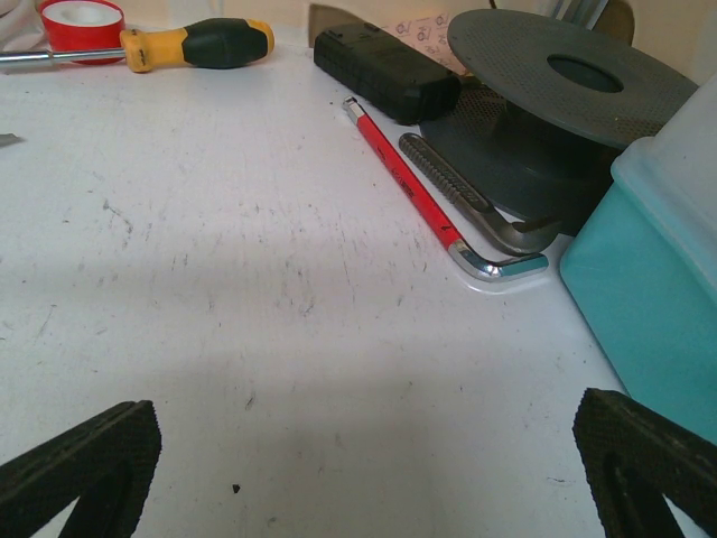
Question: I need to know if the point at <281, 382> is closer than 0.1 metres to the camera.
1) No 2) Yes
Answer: 1

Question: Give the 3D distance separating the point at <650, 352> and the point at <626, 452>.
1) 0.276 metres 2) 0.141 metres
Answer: 2

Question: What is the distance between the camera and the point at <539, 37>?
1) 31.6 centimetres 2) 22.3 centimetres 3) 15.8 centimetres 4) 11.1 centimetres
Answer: 1

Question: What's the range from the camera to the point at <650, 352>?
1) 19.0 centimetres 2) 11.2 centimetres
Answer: 1

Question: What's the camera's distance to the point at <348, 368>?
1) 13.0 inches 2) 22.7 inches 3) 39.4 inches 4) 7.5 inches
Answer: 4

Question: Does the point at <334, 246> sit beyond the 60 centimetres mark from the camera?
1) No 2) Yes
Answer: 1

